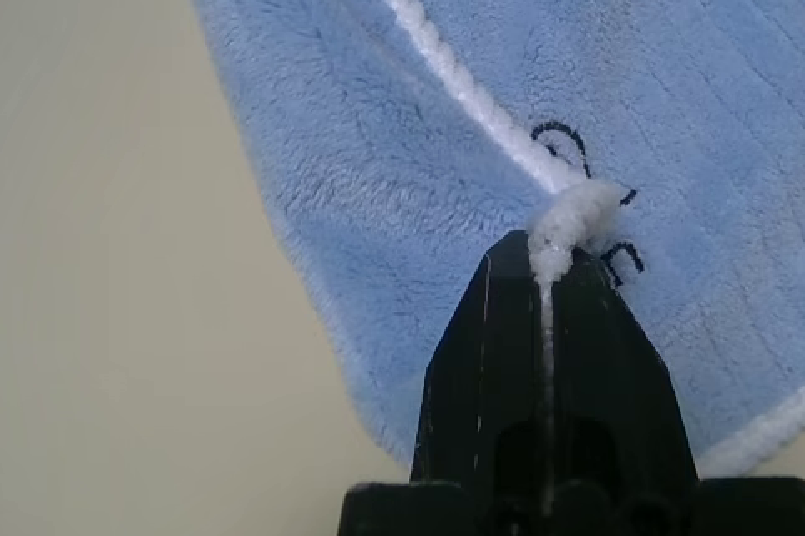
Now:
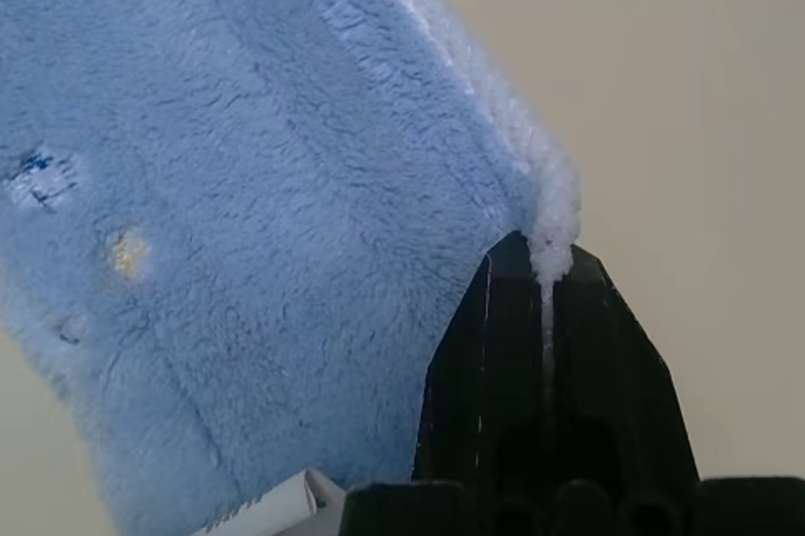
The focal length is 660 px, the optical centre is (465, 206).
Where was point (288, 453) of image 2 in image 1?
[632, 296]
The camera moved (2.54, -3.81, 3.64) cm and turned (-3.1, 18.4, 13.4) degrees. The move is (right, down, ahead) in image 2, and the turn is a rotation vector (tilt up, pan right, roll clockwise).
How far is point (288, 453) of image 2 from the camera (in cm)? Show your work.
In image 1: (632, 296)
Lens distortion: small
Without the rotation = (632, 296) rotated by (3.1, -18.4, -13.4) degrees = (430, 242)
Parallax in y = 242 − 453 = -211 px
Pixels from centre = 242 − 206 = 36 px
Depth = (focal length × move down − pixels from centre × move ahead) ÷ parallax = (660 × (-3.81) − 36 × 3.64) ÷ (-211) = (-2514.6 − 131.04) ÷ (-211) = -2645.64 ÷ (-211) = 12.5 cm
